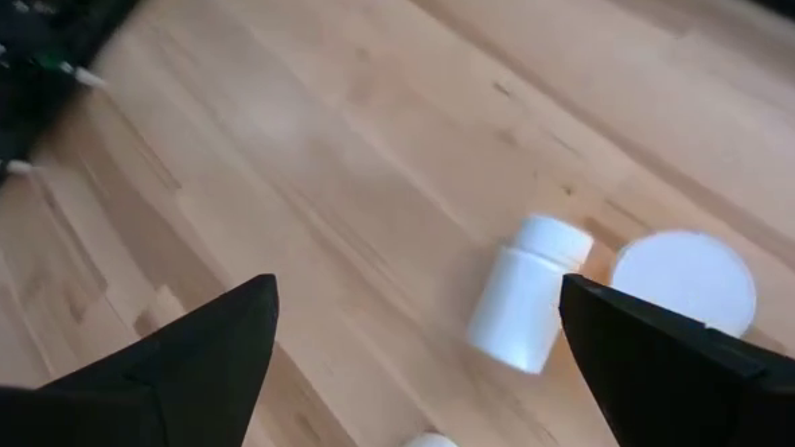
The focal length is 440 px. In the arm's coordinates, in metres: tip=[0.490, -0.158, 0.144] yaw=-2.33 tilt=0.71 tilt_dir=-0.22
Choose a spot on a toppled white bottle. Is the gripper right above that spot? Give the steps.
Toppled white bottle: pixel (525, 294)
Going straight down, the gripper lands at: (499, 302)
Offset right in the picture ≈ 0.011 m
Offset up in the picture ≈ 0.004 m
Picture right, in the arm's axes = (cos(yaw), sin(yaw)) = (cos(-2.33), sin(-2.33)) = (-0.688, -0.725)
Picture up, in the arm's axes = (-sin(yaw), cos(yaw)) = (0.725, -0.688)
Move = offset right × picture right + offset up × picture up = 0.011 × (-0.688, -0.725) + 0.004 × (0.725, -0.688) = (-0.005, -0.011) m
Goal = tip + move = (0.490, -0.158) + (-0.005, -0.011) = (0.485, -0.169) m
Length of the move = √((-0.005)² + (-0.011)²) = 0.012 m
Lined up (within 0.02 m)? 0.012 < 0.02, so yes
